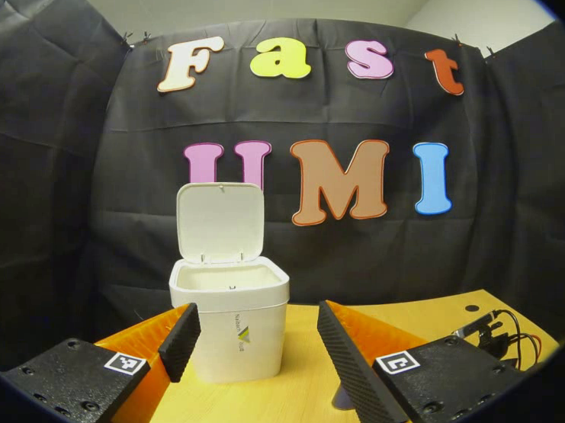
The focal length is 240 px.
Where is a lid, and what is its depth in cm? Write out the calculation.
Location: (219, 206)
Edge pixels: (177, 222), (264, 222)
Apparent size = 264 - 177 = 87 px
Real size: about 18.9 cm
Depth = focal length * real size / apparent size = 240 * 18.9 / 87 = 52.1 cm
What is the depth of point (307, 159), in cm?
72.8
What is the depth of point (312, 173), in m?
0.74
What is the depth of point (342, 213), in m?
0.75
